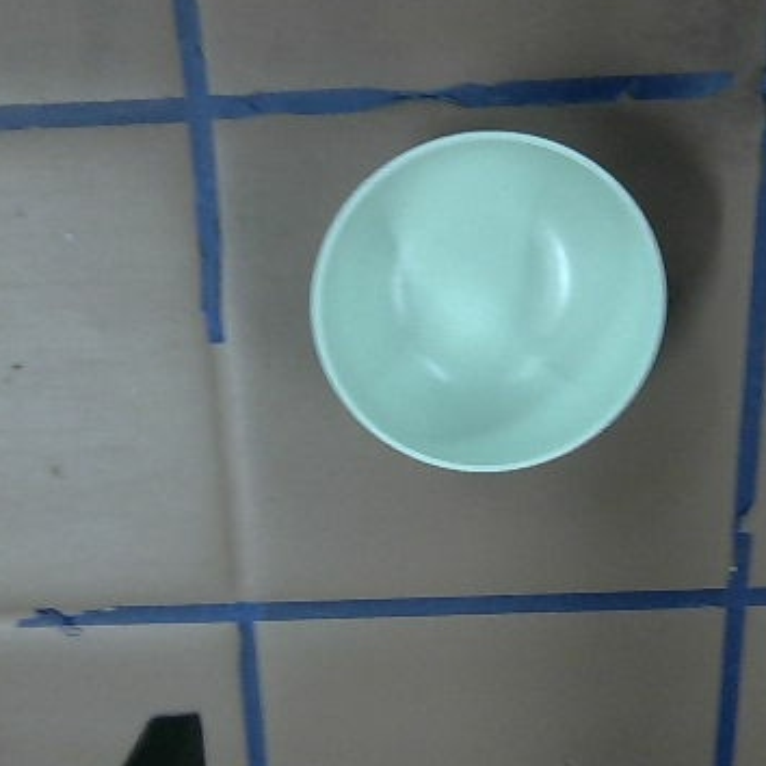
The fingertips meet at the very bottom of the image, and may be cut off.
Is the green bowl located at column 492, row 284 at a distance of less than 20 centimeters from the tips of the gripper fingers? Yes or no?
No
